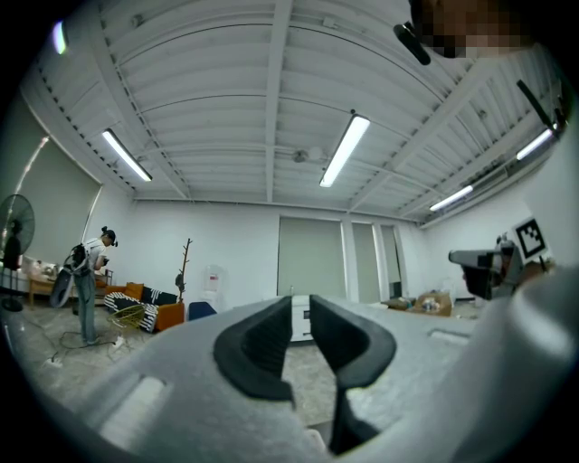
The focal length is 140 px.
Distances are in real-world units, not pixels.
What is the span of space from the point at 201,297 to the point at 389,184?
13.688 ft

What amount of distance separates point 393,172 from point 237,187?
2.87 metres

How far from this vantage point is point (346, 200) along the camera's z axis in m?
3.15

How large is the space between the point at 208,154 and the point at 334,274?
330.2cm

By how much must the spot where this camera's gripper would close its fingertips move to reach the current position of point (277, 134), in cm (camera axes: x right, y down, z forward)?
(-24.9, -128.8, 144.0)

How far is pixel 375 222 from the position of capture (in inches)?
138.49

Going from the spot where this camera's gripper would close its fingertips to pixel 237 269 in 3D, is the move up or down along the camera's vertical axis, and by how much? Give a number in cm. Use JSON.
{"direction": "down", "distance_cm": 71.4}

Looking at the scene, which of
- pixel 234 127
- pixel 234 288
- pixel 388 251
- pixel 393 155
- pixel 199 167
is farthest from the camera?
pixel 388 251

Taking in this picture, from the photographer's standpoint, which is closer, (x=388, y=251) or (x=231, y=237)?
(x=231, y=237)

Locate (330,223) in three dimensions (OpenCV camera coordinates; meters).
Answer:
(0.864, -0.143, 3.337)

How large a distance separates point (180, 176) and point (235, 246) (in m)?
1.79

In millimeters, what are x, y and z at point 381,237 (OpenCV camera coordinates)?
(2303, 212, 3342)

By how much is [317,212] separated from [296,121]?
7.035ft

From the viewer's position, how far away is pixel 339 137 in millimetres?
1585

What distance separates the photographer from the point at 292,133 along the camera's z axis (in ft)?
5.07

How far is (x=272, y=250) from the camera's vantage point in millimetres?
2751

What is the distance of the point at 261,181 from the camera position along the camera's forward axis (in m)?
2.47

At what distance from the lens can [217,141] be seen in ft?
5.12

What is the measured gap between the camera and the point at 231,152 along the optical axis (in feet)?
5.79

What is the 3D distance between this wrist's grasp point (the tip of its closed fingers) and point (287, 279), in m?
2.75

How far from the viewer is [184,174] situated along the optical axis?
206.7 cm

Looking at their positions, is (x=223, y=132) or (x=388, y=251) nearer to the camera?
(x=223, y=132)

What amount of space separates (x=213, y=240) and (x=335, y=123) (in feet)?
9.46

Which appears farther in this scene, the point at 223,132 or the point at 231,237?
the point at 231,237

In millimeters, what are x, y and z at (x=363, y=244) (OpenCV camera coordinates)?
(1725, 388, 3291)

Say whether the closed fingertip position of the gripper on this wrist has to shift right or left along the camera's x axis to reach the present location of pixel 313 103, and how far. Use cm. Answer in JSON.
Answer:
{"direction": "right", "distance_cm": 18.2}

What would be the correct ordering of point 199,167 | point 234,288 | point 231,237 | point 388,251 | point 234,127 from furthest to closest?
point 388,251 → point 231,237 → point 234,288 → point 199,167 → point 234,127
